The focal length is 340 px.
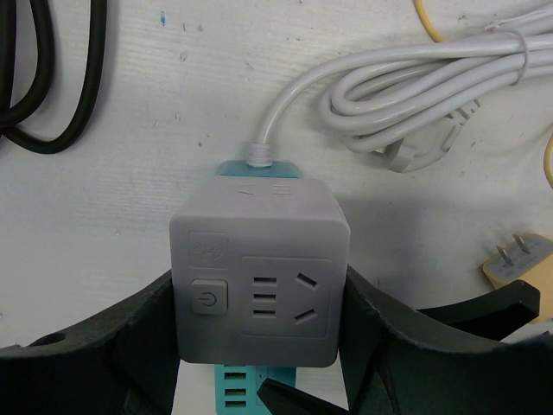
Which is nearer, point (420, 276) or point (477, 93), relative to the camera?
point (477, 93)

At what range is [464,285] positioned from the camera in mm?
234

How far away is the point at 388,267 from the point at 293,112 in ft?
0.388

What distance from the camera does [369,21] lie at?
0.579 ft

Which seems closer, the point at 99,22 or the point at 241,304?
the point at 241,304

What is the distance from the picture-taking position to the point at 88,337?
73mm

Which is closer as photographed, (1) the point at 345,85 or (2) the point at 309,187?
(2) the point at 309,187

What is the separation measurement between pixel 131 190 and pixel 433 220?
18.6cm

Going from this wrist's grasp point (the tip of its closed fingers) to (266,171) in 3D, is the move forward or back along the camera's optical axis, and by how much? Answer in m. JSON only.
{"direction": "forward", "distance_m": 0.033}

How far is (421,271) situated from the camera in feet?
0.745

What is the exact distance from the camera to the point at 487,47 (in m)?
0.163

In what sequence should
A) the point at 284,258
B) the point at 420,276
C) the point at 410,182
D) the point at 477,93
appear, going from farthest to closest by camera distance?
the point at 420,276 > the point at 410,182 > the point at 477,93 > the point at 284,258

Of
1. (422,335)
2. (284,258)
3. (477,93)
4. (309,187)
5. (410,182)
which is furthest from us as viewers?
(410,182)

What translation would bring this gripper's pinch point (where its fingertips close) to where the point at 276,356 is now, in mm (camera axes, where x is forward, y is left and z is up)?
(-29, -6, -28)

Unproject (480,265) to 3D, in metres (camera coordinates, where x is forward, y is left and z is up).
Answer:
(0.230, -0.137, -0.038)

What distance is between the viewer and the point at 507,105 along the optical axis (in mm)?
198

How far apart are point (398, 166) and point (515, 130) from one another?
90 mm

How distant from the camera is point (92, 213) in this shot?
0.632 feet

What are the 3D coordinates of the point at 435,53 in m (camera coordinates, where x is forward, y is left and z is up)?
(0.167, -0.077, 0.079)

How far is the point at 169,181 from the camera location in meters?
0.192

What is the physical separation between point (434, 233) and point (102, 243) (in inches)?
8.16

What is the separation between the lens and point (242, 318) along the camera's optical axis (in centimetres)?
11.5

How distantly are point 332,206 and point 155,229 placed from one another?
0.124 meters

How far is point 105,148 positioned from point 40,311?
0.114 m

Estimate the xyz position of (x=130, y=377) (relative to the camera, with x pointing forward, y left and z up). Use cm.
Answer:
(8.1, 3.7, -4.0)

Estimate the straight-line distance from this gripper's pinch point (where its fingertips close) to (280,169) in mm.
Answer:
60

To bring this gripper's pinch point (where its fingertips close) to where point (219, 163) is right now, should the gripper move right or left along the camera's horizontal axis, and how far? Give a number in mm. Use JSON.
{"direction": "left", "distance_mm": 27}
